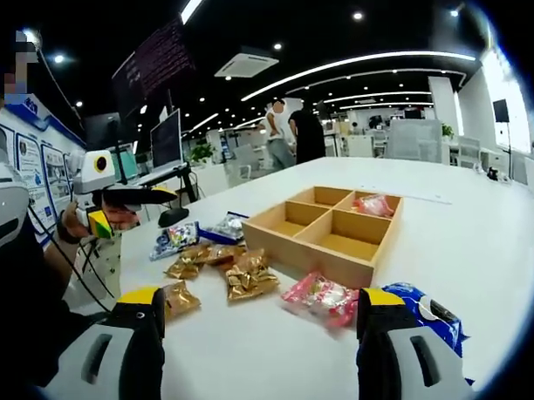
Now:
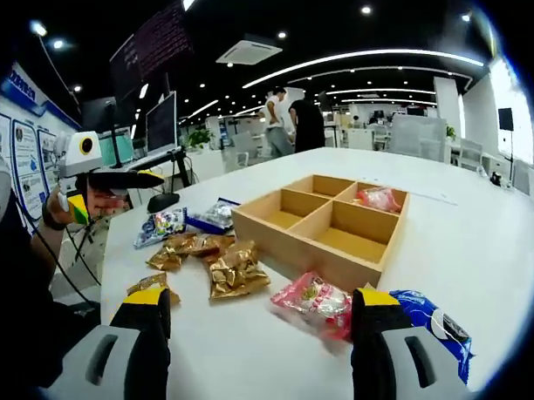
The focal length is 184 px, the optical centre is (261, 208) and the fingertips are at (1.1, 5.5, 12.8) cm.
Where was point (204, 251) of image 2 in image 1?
[219, 260]
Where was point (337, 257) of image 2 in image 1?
[336, 258]
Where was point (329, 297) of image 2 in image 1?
[331, 291]
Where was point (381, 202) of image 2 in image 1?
[376, 208]
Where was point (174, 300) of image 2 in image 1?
[194, 303]
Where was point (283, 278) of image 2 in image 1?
[290, 279]
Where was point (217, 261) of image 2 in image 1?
[232, 268]
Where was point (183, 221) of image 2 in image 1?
[196, 234]
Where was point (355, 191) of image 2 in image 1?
[353, 199]
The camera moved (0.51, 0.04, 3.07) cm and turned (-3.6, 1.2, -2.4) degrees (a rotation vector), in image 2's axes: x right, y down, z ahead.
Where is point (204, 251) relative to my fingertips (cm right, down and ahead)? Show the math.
In image 1: (219, 260)
Lens distortion: too large to triangulate
Depth ≈ 21.6 cm
Right of the camera ≈ -7.0 cm
Down from the camera ≈ 5.4 cm
From the fingertips = (right, down, depth) − fingertips = (-7.0, 5.4, 21.6) − (1.1, 5.5, 12.8) = (-8.1, -0.1, 8.8) cm
Would the fingertips close on that exact spot? no
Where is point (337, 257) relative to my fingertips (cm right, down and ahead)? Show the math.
In image 1: (336, 258)
Lens distortion: small
Corrected for the turn = (336, 258) rotated by (3.6, -1.2, 2.4) degrees = (329, 248)
Parallax in y = 248 − 257 = -9 px, too small to triangulate
Depth ≈ 14.3 cm
Right of the camera ≈ 6.4 cm
Down from the camera ≈ 4.2 cm
From the fingertips = (right, down, depth) − fingertips = (6.4, 4.2, 14.3) − (1.1, 5.5, 12.8) = (5.3, -1.3, 1.5) cm
Would the fingertips close on that exact spot? no
